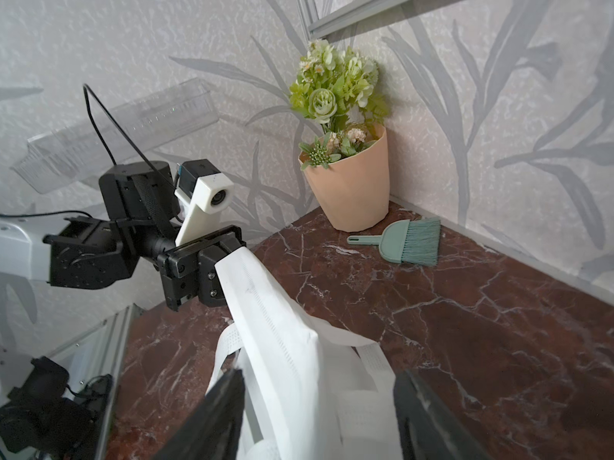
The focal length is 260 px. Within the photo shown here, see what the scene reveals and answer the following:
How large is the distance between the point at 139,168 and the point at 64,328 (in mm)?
634

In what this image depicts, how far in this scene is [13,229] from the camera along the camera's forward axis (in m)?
0.29

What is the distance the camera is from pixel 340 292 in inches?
19.44

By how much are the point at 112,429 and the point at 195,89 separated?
64.1cm

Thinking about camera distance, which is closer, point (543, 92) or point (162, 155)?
point (543, 92)

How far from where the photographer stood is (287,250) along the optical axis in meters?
0.66

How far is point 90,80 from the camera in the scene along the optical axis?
543mm

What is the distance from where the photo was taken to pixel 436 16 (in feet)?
1.28

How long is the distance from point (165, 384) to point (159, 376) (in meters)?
0.03

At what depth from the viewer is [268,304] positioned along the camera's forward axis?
0.21m

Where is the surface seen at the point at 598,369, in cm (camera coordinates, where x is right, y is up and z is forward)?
(32.7, -14.6, 27.3)

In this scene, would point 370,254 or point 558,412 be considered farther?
point 370,254

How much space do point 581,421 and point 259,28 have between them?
827 millimetres

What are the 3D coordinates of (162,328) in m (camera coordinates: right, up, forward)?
(-0.325, -0.209, 0.604)

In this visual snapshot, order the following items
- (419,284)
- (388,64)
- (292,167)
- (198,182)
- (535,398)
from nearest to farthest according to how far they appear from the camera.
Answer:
(198,182), (535,398), (419,284), (388,64), (292,167)

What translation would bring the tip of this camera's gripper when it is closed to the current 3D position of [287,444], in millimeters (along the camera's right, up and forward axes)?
(-15, -49, 35)

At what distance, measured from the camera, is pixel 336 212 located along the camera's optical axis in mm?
589

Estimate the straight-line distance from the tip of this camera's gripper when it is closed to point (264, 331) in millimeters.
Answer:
113

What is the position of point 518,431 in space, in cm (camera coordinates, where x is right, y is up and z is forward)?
(22.5, -19.9, 26.2)

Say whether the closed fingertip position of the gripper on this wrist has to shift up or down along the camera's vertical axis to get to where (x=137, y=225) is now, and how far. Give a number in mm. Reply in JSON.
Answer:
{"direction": "up", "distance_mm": 56}

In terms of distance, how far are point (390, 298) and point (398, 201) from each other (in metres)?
0.30

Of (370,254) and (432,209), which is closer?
(370,254)

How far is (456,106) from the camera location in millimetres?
427

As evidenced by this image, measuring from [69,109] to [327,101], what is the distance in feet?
1.70

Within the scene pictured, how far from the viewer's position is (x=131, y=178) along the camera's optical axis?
0.29m

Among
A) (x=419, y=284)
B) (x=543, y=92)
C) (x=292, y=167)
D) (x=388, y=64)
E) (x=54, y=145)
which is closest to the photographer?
(x=543, y=92)

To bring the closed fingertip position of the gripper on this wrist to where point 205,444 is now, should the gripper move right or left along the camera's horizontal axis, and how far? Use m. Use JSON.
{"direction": "left", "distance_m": 0.030}
